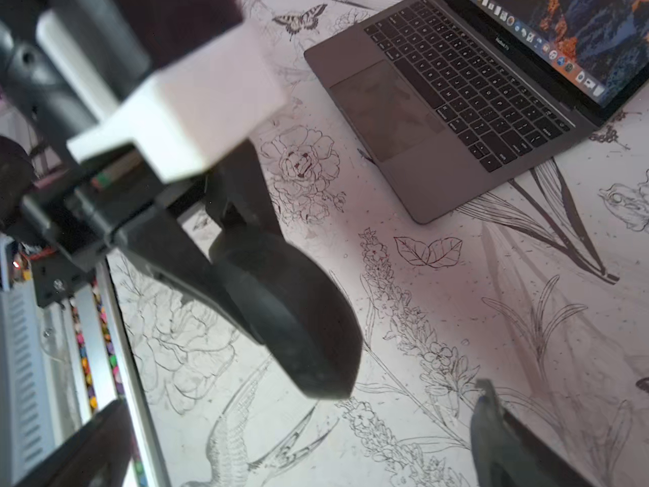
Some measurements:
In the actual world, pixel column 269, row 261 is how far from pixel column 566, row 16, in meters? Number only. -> 0.44
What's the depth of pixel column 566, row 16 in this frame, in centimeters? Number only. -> 37
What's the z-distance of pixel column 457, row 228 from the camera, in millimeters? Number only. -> 367
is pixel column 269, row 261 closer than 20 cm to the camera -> Yes.
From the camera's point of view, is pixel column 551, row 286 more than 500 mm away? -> No.
